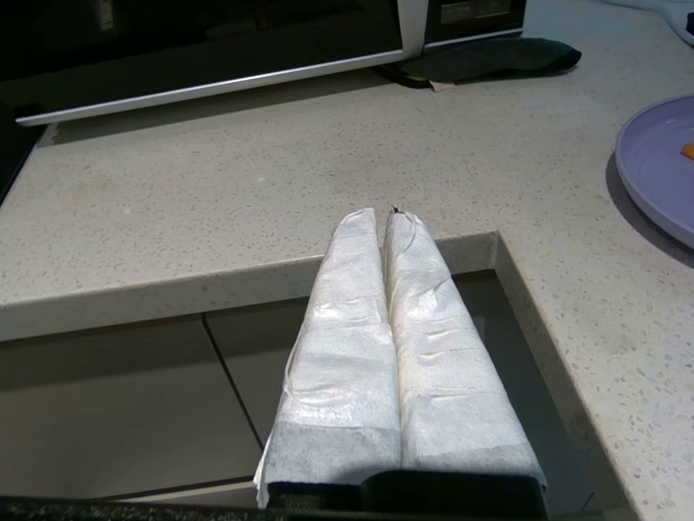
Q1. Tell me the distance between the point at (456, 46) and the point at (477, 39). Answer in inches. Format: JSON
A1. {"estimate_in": 0.8}

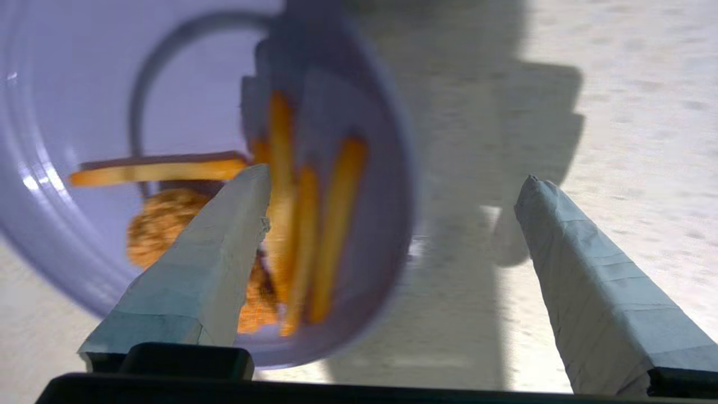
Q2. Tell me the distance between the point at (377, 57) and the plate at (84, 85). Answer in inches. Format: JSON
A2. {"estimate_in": 4.7}

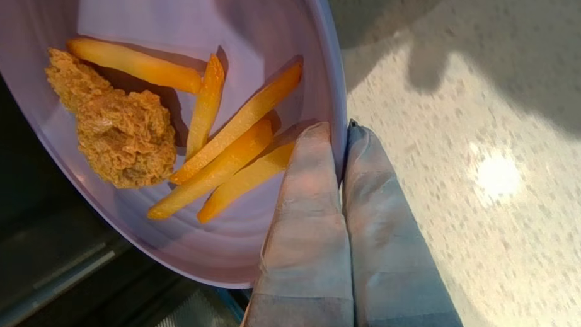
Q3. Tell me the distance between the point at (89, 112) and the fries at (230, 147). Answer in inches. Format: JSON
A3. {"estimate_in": 2.8}

